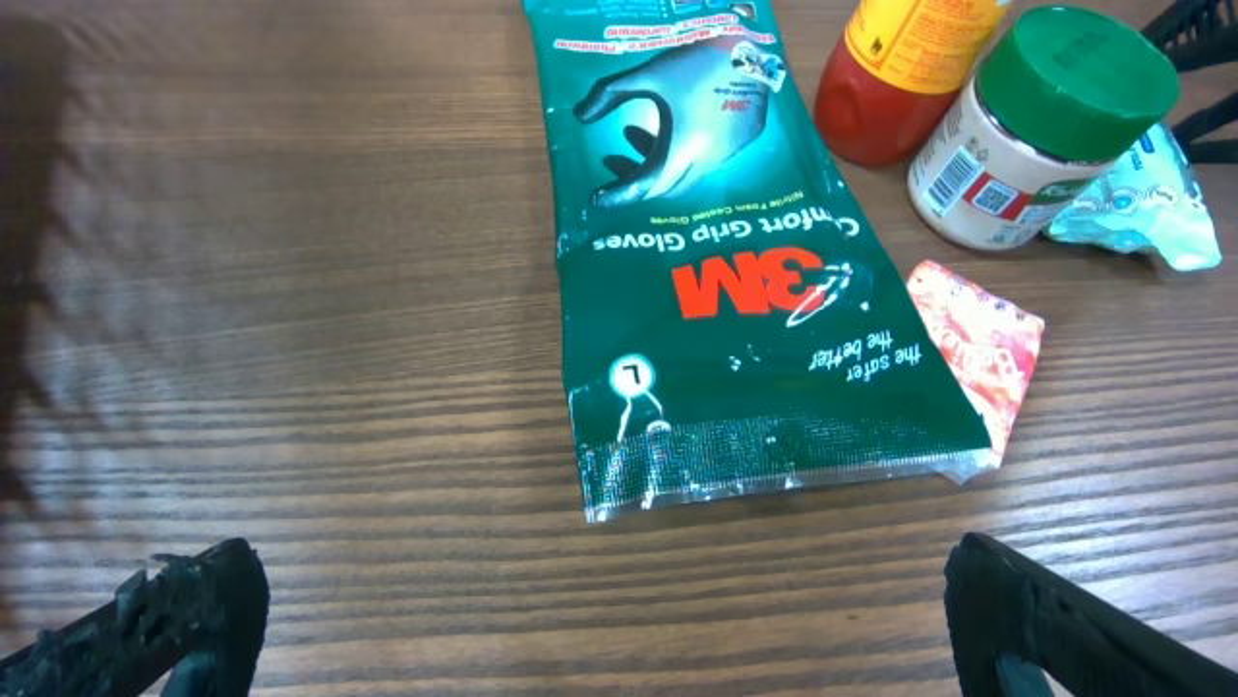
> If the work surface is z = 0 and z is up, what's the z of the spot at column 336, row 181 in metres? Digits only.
0.000
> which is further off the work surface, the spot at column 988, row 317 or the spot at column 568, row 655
spot at column 988, row 317
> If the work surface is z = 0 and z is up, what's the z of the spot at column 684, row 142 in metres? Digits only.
0.020
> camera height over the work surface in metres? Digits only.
0.221
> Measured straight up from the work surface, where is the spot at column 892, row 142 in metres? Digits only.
0.018
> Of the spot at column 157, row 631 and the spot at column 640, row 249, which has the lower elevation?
spot at column 640, row 249
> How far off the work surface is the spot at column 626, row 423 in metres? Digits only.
0.025
